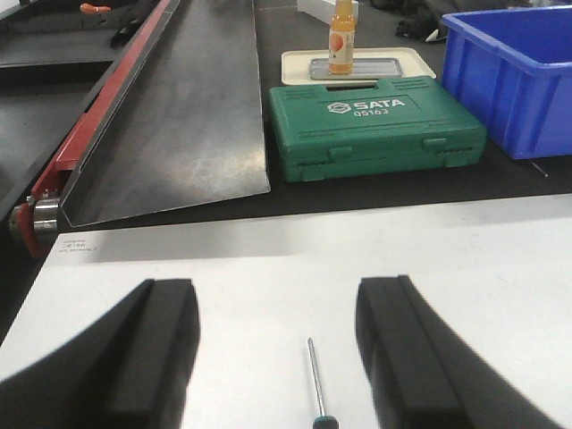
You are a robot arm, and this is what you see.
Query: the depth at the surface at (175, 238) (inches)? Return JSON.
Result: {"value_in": 27.3}
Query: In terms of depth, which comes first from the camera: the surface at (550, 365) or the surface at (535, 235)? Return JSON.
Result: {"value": "surface at (550, 365)"}
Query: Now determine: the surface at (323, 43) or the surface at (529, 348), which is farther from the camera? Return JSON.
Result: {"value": "surface at (323, 43)"}
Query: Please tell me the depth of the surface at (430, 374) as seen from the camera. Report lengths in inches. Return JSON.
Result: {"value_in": 3.2}
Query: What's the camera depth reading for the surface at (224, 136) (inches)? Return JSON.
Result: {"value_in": 31.9}
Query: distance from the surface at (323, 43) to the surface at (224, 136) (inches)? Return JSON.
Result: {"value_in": 29.0}
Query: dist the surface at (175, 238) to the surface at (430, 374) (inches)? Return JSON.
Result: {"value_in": 25.2}
